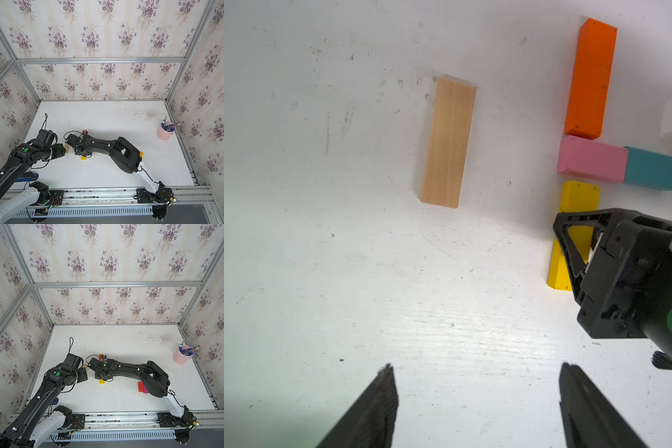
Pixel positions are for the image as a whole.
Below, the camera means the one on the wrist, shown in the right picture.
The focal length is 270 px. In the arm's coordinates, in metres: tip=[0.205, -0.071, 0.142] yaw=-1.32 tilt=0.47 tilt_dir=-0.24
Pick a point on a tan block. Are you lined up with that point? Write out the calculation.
Tan block: pixel (448, 140)
Going straight down, the gripper lands at: (447, 282)
Error right in the picture ≈ 0.000 m
Error up in the picture ≈ 0.106 m
Picture right, in the arm's axes = (cos(yaw), sin(yaw)) = (cos(-1.32), sin(-1.32)) = (0.248, -0.969)
Picture up, in the arm's axes = (-sin(yaw), cos(yaw)) = (0.969, 0.248)
Move = error right × picture right + error up × picture up = 0.000 × (0.248, -0.969) + 0.106 × (0.969, 0.248) = (0.103, 0.026) m
Target = tip + move = (0.205, -0.071) + (0.103, 0.026) = (0.308, -0.045) m
Distance to move = √(0.103² + 0.026²) = 0.106 m
Lined up (within 0.02 m)? 0.106 ≥ 0.02, so no
